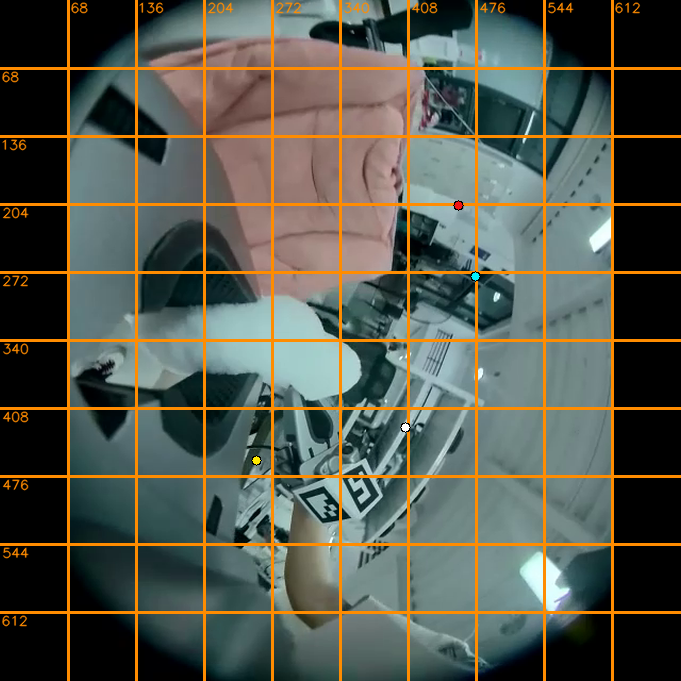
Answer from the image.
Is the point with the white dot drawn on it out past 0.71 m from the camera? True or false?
True
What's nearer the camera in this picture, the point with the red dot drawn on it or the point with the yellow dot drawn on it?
The point with the yellow dot drawn on it
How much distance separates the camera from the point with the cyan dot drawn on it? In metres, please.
3.671 m
